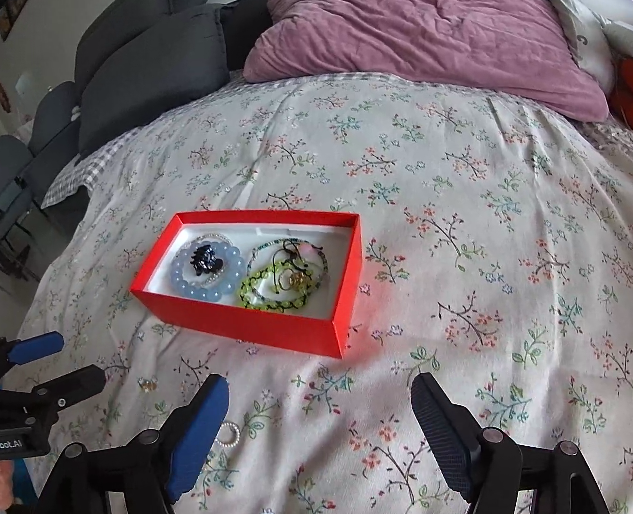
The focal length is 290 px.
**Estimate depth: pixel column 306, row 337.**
Around 0.182 meters

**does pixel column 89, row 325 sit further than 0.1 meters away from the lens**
Yes

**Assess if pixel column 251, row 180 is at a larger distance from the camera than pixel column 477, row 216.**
Yes

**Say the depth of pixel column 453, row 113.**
Around 0.333 meters

